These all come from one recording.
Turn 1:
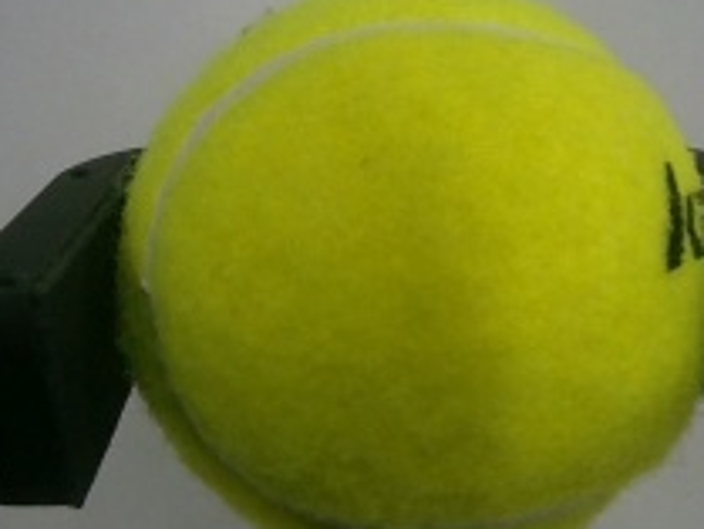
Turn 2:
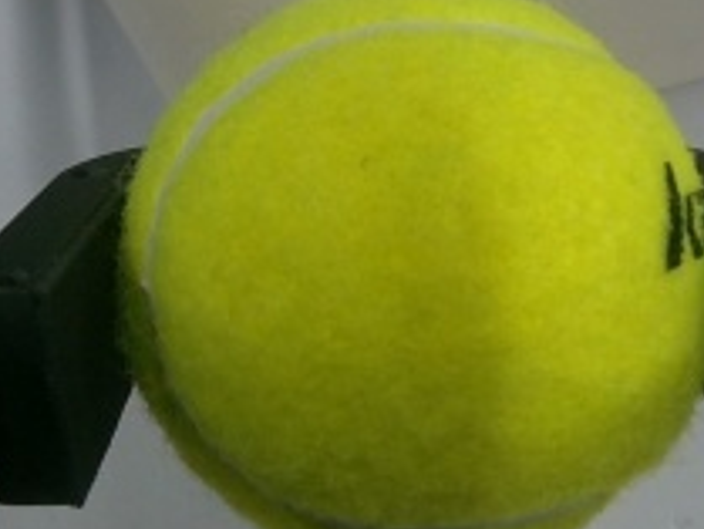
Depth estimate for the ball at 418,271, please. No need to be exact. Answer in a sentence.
Looking through the camera, the ball at 418,271 is about 0.07 m away.
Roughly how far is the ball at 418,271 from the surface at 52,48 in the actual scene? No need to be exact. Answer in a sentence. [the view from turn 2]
The real-world distance between the ball at 418,271 and the surface at 52,48 is approximately 0.23 m.
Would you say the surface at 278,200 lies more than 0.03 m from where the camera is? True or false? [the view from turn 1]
true
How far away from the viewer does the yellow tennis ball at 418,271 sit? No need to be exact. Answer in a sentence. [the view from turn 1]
The distance from the camera to the yellow tennis ball at 418,271 is 0.07 m.
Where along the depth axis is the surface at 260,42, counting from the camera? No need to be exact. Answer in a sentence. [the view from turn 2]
Looking through the camera, the surface at 260,42 is about 0.08 m away.
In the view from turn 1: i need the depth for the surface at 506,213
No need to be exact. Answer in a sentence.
From the lens, the surface at 506,213 is about 0.07 m away.
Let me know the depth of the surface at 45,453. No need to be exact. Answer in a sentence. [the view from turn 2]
The camera is separated from the surface at 45,453 by 0.08 m.
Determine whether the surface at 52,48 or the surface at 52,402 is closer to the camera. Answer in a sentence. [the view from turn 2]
Of the surface at 52,48 and the surface at 52,402, the lower depth value goes to the surface at 52,402.
